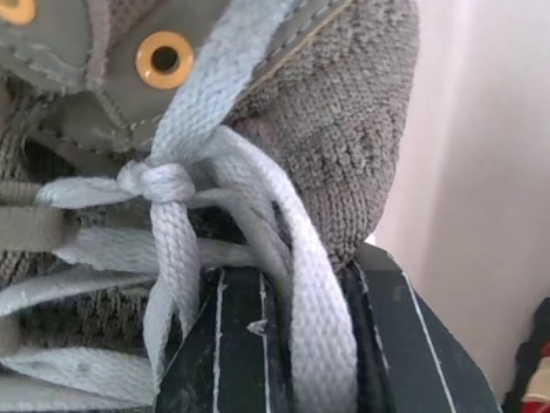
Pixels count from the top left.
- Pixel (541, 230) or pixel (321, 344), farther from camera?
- Pixel (541, 230)
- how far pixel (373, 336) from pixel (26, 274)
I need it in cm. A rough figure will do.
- 6 cm
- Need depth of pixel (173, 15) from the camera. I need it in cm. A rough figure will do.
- 7 cm
